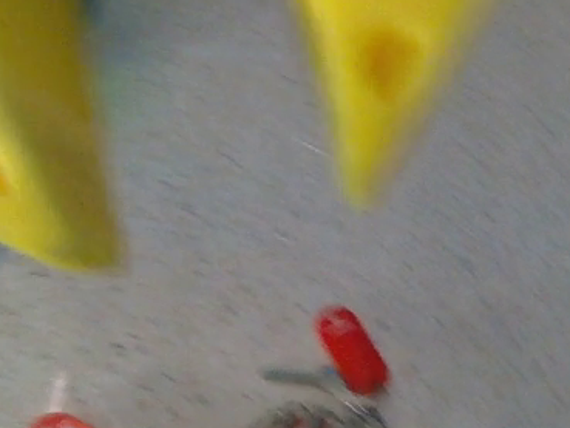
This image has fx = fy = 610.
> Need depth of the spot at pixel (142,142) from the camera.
Around 0.366 meters
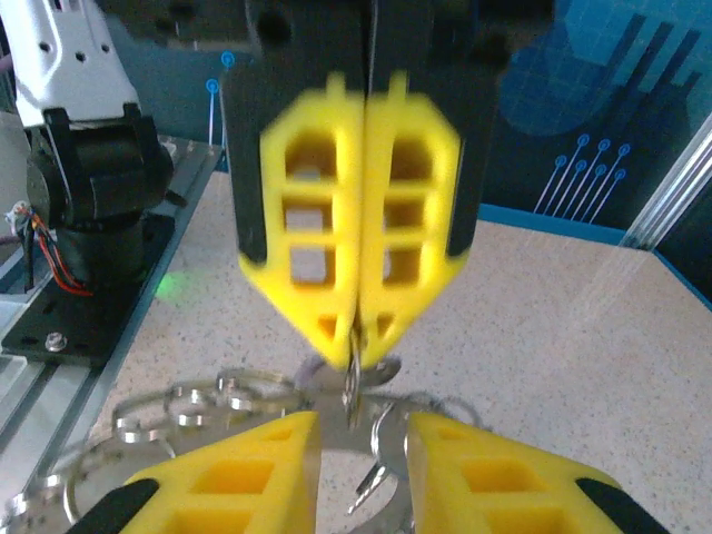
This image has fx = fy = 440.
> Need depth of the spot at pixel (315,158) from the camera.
Around 0.089 meters
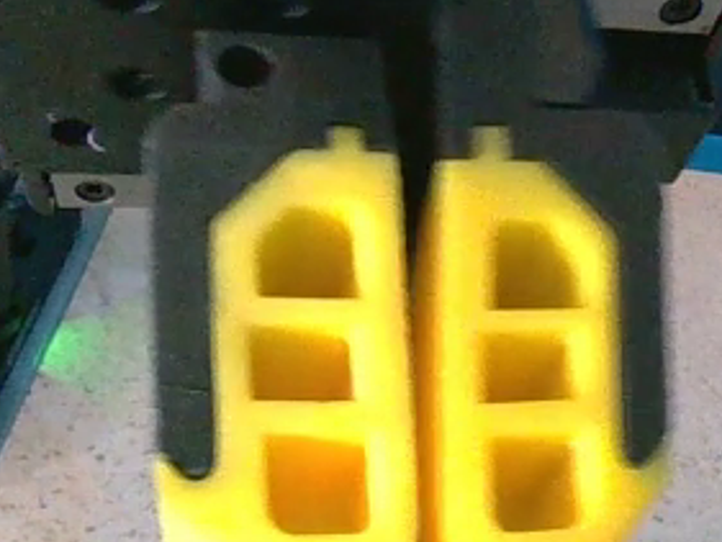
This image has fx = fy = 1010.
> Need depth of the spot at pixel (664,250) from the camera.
Around 0.109 meters
